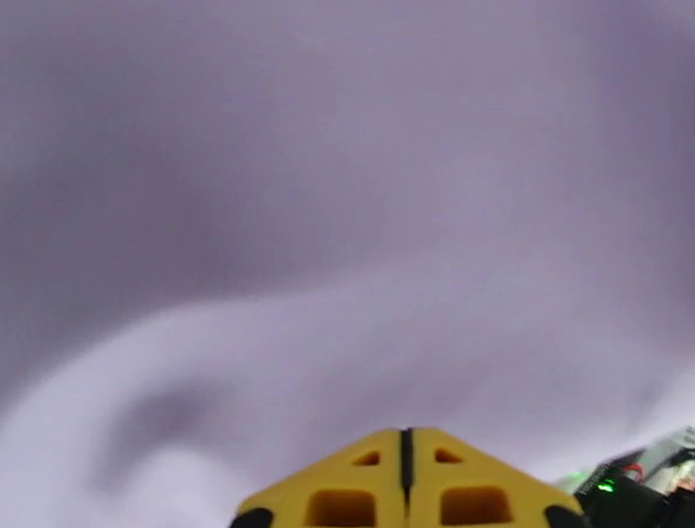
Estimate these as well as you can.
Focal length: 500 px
the spot at (77, 197) depth (from camera): 9.6 centimeters
camera depth of the lavender garment at (352, 162): 11.4 centimeters
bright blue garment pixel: Not in view
